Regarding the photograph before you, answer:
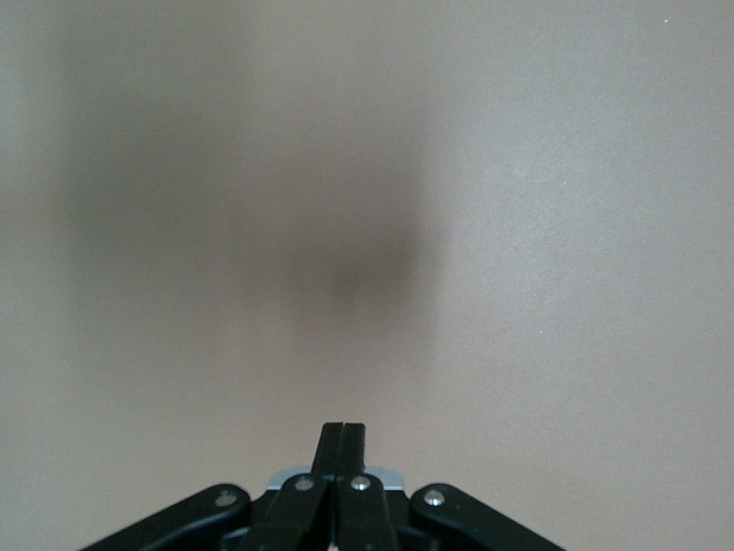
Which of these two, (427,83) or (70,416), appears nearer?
(427,83)

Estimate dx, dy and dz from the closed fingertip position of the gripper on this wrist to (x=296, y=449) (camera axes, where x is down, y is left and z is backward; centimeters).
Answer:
(4.6, 3.7, -11.9)

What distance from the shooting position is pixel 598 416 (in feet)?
0.823

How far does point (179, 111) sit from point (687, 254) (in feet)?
0.928

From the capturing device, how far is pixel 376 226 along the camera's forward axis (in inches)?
9.69

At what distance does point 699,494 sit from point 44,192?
42.6cm

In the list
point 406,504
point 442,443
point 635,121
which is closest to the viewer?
point 406,504

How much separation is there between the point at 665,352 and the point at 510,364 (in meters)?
0.081

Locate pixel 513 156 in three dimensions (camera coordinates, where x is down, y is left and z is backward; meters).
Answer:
(-0.064, -0.074, -0.229)

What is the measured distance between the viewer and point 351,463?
5.20 inches

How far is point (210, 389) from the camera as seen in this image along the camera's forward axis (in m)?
0.284

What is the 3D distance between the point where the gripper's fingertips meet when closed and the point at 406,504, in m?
0.054

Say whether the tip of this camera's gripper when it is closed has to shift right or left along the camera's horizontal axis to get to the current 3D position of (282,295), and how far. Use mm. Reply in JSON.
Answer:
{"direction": "left", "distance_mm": 42}

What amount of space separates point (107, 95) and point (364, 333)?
0.200 meters

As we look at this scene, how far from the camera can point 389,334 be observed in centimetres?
25.9

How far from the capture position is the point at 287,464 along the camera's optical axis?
0.287 m

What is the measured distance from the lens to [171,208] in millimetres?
261

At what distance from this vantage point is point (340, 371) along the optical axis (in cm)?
26.9

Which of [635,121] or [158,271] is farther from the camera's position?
[158,271]

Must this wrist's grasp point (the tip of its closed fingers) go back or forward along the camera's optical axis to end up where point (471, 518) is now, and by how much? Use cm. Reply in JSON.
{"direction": "back", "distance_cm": 6.3}

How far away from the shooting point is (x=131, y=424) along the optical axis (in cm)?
30.0

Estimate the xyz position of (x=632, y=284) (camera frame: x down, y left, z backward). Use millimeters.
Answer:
(2, -138, -233)

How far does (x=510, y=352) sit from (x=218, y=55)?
0.751ft

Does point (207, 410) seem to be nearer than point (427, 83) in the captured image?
No

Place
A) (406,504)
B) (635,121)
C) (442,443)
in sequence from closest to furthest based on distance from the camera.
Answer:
1. (406,504)
2. (635,121)
3. (442,443)

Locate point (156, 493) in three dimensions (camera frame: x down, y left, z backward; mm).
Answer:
(150, 151, -310)

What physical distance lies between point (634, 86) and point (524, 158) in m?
0.060
